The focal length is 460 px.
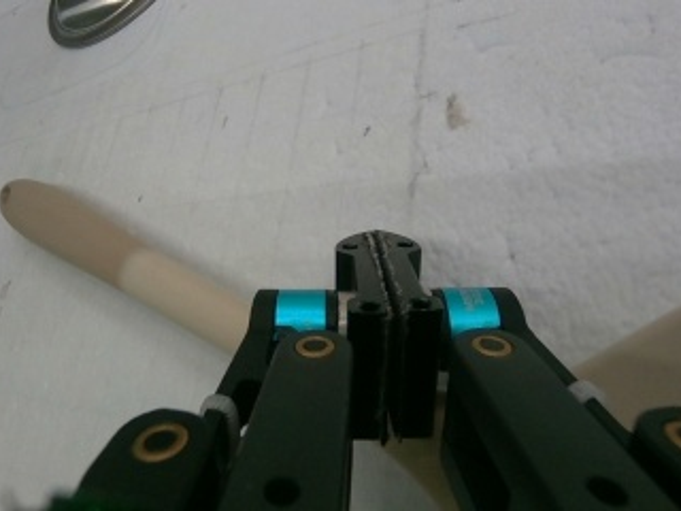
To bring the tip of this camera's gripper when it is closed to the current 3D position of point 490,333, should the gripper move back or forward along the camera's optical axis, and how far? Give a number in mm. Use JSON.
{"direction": "back", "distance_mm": 40}

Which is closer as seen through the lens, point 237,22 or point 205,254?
point 205,254

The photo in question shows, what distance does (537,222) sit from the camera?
0.101 metres

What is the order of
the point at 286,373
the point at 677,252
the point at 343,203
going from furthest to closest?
1. the point at 343,203
2. the point at 677,252
3. the point at 286,373

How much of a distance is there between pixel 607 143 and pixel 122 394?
14.9 centimetres

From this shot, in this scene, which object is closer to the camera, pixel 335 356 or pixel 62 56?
pixel 335 356

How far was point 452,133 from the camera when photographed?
118 millimetres

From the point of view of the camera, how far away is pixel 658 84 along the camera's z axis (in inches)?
3.86

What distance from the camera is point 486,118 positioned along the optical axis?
0.378 ft

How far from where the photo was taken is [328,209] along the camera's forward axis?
0.129 metres

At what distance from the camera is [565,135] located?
0.342 feet

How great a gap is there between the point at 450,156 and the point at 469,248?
1.00 inches

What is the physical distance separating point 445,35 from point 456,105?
0.024 metres

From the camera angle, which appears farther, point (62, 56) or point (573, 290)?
point (62, 56)

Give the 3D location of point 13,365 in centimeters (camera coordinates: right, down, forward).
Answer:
(-12.7, 4.3, 17.5)

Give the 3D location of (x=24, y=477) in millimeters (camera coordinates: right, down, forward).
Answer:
(-107, 75, 152)

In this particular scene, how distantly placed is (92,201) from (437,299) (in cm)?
16.3

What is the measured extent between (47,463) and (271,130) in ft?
0.433

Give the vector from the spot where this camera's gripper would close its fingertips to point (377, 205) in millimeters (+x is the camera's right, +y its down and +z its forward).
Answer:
(4, -19, 9)

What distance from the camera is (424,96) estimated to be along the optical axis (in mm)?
126

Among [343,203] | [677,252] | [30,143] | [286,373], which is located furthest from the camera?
[30,143]

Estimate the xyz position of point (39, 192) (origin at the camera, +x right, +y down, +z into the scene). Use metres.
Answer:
(-0.120, -0.025, 0.180)

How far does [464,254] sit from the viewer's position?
10.6 centimetres

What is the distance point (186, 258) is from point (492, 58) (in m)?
0.107

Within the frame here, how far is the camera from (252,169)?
0.147 metres

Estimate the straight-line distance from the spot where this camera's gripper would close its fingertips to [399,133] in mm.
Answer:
43

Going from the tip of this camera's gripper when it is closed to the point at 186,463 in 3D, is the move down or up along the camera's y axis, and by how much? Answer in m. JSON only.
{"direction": "down", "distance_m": 0.017}
